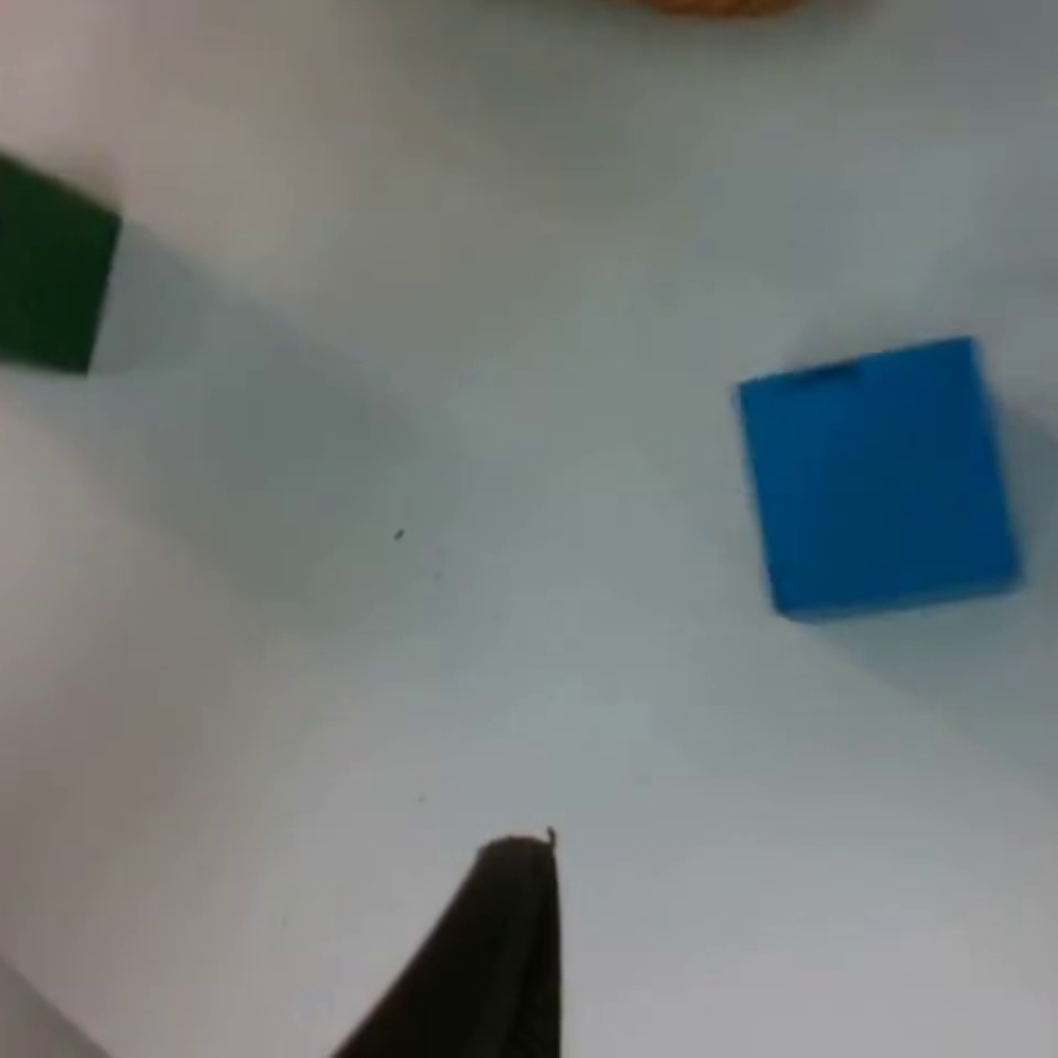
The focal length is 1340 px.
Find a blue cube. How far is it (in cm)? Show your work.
Location: (878, 472)
Opposite edges: (855, 360), (902, 607)
Size in the image = sqrt((902 - 855)^2 + (607 - 360)^2) = 251 px
Actual size ≈ 5.1 cm
Depth = focal length * actual size / size in the image = 1340 * 5.1 / 251 = 27.2 cm
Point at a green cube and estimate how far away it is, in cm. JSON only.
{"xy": [12, 254], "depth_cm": 34.1}
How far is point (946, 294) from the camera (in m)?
0.32
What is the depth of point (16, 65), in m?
0.39
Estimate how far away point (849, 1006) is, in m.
0.30
